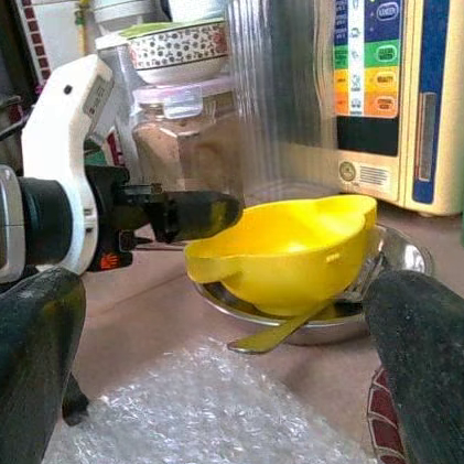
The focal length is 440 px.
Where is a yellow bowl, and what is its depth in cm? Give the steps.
Location: (291, 254)
Opposite edges: (188, 269), (365, 250)
Apparent size = √((365 - 188)² + (269 - 250)²) = 178 px
Real size ≈ 11.2 cm
Depth = focal length · real size / apparent size = 440 · 11.2 / 178 = 27.7 cm
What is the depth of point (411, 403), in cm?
8.1
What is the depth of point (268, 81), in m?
0.387
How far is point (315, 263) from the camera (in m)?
0.259
